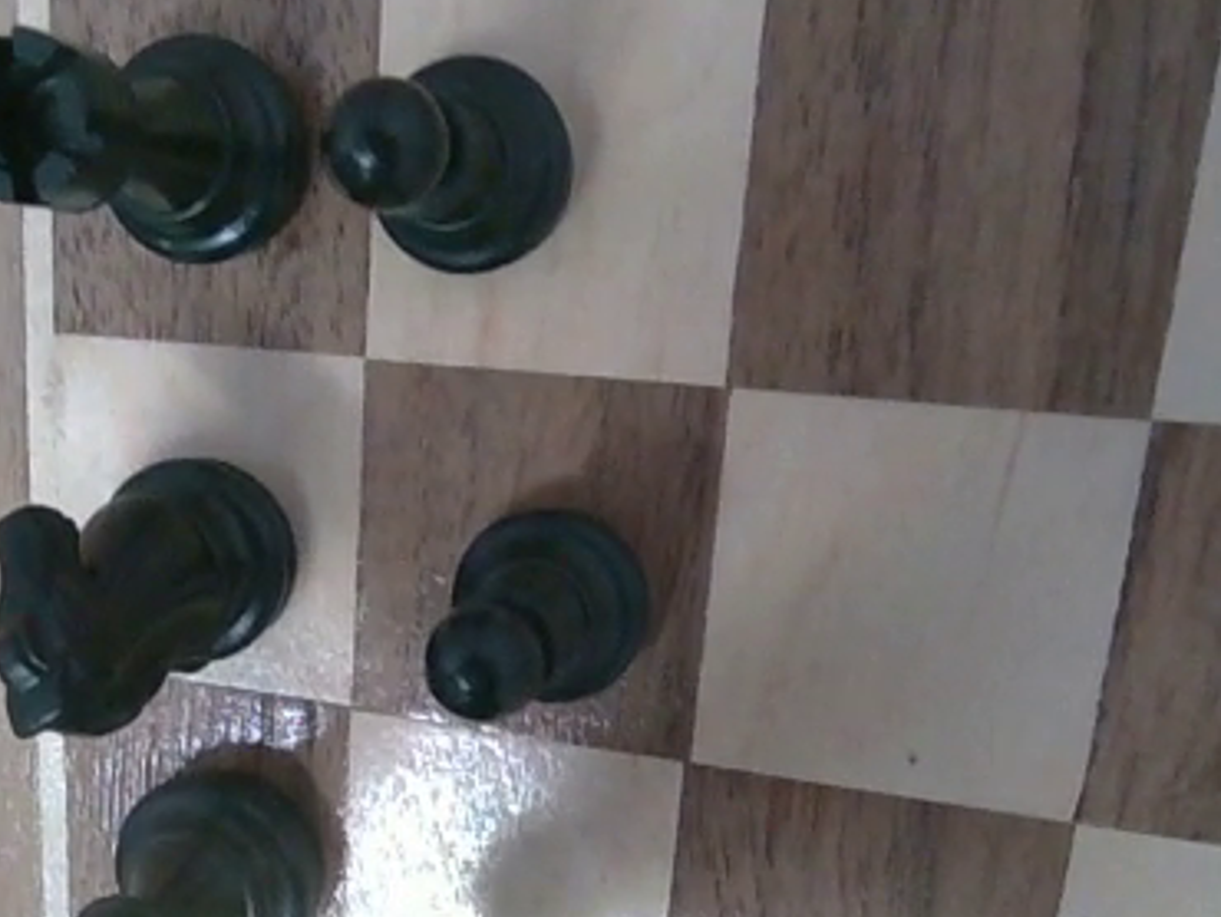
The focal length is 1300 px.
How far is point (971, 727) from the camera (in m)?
0.099
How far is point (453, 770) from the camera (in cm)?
11.3
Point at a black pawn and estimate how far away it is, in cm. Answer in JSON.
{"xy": [457, 150], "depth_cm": 8.7}
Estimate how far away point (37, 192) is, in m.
0.084
